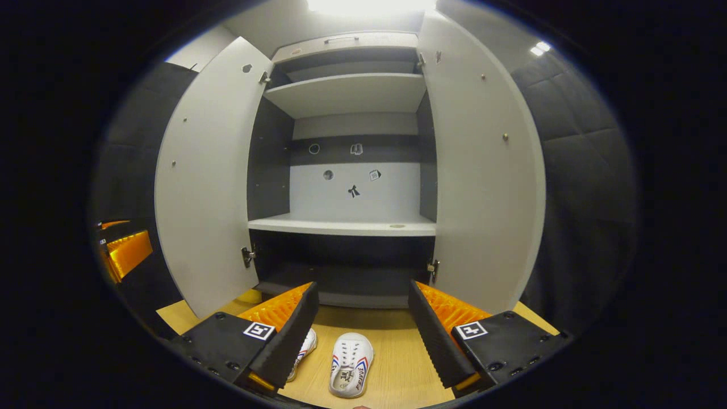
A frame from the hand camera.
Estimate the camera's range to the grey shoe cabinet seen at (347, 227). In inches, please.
15.8
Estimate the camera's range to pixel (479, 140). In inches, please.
7.4
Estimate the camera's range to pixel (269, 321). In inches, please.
2.9
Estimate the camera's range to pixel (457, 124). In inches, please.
9.5
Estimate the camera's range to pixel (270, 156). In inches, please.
19.7
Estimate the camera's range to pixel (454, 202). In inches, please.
11.2
